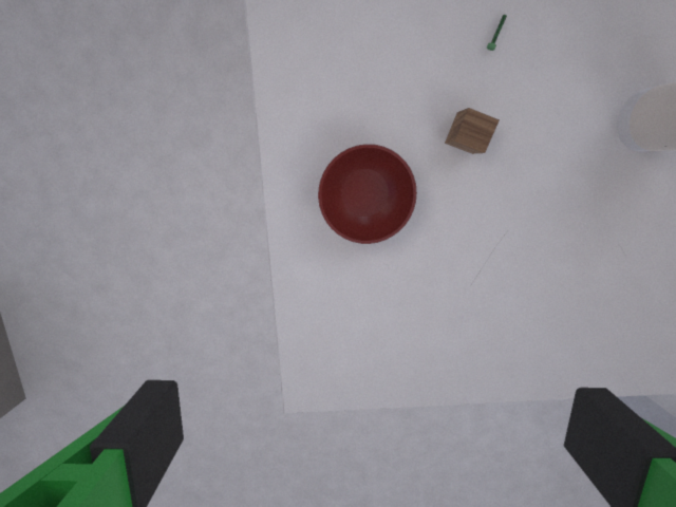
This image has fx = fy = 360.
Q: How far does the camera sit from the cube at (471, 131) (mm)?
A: around 312 mm
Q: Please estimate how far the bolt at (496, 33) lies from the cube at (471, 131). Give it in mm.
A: around 91 mm
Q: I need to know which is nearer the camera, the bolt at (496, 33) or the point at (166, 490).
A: the bolt at (496, 33)
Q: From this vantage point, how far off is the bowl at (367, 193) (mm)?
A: around 349 mm
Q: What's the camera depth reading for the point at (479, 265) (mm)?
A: around 373 mm
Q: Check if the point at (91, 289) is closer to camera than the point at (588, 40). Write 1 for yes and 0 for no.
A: 0
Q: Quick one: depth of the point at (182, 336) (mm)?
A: around 1410 mm
